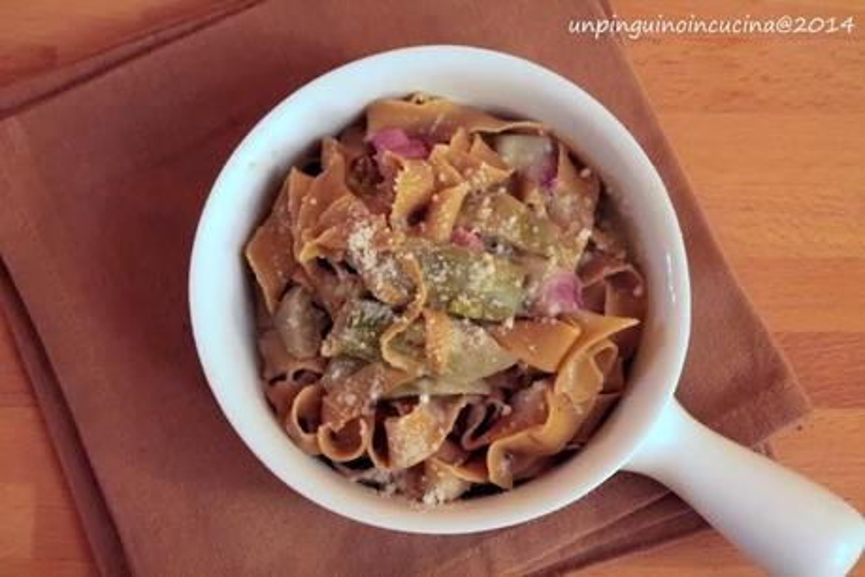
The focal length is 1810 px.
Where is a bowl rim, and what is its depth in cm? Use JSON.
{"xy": [445, 513], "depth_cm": 55.3}
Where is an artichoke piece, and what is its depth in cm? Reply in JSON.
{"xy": [470, 281], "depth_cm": 54.6}
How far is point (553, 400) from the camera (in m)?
0.554
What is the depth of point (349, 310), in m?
0.551
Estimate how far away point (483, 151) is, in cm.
57.7
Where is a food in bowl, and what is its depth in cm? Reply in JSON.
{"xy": [445, 302], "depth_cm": 55.0}
